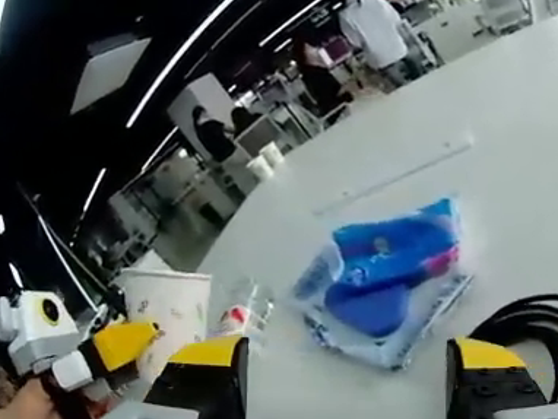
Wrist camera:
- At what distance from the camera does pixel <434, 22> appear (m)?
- 2.289 m
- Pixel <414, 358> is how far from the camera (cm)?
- 20.9 cm
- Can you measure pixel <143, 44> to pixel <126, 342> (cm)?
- 370.2 cm
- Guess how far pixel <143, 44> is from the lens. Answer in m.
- 2.938 m
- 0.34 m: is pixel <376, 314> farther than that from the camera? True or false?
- false
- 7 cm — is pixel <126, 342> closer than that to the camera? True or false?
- false
